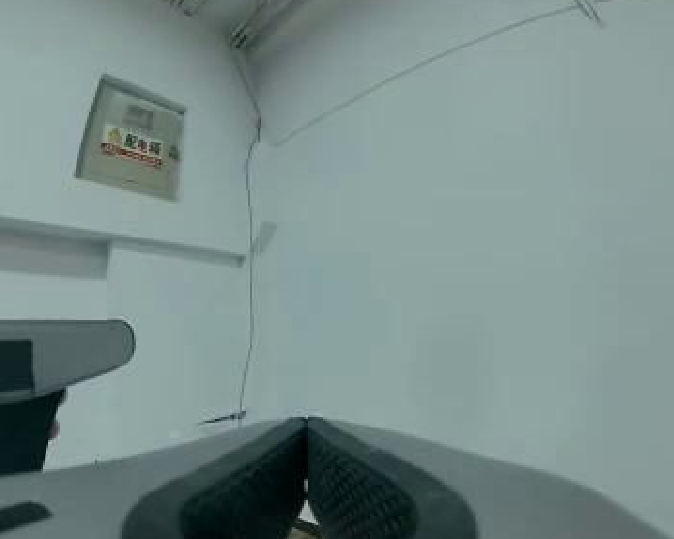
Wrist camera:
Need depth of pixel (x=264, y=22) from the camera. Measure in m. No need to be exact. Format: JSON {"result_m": 1.48}
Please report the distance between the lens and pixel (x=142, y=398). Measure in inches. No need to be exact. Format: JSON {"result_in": 36}
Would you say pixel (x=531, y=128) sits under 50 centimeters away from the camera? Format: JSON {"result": false}
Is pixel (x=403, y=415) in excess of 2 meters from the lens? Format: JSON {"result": false}
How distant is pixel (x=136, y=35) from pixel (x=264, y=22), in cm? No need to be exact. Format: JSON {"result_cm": 79}
